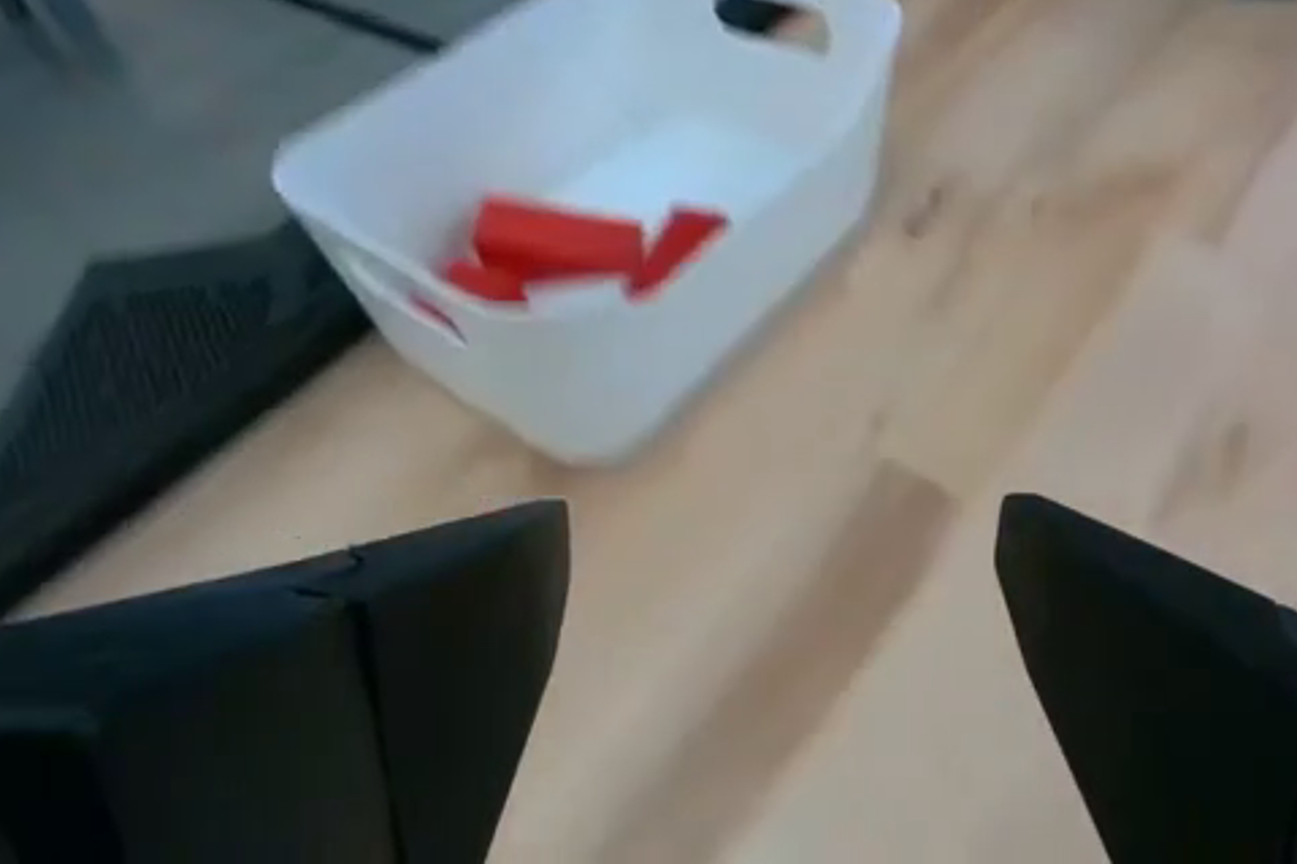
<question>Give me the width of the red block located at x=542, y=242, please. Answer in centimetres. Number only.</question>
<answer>2.8</answer>
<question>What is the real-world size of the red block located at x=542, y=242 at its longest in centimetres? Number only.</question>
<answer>6.5</answer>
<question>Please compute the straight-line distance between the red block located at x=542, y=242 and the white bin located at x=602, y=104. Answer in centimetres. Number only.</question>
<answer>9.2</answer>
